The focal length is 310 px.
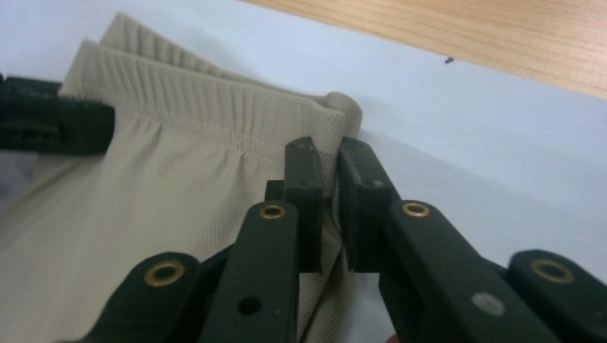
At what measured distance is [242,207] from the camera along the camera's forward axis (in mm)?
118

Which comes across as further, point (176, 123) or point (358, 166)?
point (176, 123)

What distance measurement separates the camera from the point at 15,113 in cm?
14.3

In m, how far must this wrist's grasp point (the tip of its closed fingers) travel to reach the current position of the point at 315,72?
0.057

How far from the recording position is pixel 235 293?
0.049 m

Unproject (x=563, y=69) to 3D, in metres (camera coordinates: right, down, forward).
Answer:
(0.109, -0.043, 0.129)

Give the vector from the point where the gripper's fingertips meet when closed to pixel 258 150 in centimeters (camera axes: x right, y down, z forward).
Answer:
(-2.7, -1.5, 1.6)

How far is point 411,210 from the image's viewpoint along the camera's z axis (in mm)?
73

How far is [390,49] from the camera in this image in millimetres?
132

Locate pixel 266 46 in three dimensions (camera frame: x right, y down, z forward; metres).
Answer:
(-0.018, -0.062, 0.154)

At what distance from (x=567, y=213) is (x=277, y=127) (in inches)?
3.87

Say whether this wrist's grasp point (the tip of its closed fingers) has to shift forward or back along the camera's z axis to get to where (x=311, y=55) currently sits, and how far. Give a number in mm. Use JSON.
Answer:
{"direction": "forward", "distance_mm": 31}

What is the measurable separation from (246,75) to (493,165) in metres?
0.110

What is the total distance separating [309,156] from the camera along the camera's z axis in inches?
3.78

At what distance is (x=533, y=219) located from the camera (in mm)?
92

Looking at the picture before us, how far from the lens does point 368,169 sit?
0.086m

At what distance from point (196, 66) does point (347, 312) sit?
0.126 meters

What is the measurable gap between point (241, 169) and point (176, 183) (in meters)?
0.029

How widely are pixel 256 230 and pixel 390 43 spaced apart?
10.7 cm

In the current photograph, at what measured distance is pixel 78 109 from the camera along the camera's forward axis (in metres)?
0.147

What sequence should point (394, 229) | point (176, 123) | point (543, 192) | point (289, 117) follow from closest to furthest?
point (394, 229), point (543, 192), point (289, 117), point (176, 123)

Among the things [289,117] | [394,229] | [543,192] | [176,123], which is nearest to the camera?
[394,229]

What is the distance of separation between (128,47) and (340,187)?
13.4 centimetres

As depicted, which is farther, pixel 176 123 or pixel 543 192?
pixel 176 123

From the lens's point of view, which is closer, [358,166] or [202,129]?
[358,166]

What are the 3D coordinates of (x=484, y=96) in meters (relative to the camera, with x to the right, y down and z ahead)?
(0.066, -0.027, 0.112)

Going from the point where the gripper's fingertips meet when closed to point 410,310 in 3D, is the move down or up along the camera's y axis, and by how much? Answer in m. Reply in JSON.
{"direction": "down", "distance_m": 0.022}
